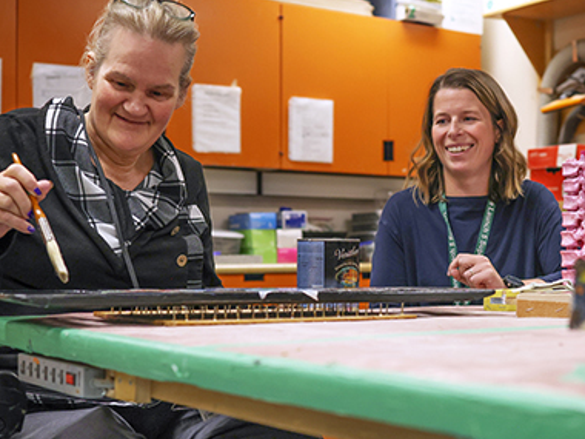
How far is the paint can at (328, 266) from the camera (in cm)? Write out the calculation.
Edge pixels: (296, 263), (359, 263)
True size ≈ 10.4 cm
Size in pixels = 359 - 296 = 63 px
Focal length ≈ 880 px
Distance from the camera = focal length × true size / size in pixels = 880 × 10.4 / 63 = 145.3 cm
